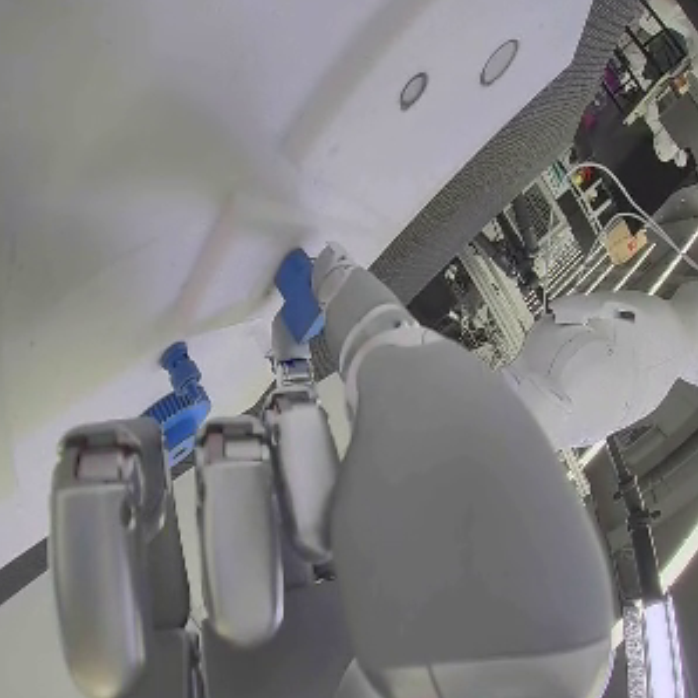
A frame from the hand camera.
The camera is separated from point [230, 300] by 14.4 cm.
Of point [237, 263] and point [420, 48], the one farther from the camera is point [237, 263].
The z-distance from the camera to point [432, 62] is 9.7 cm.
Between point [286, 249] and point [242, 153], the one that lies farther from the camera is point [286, 249].
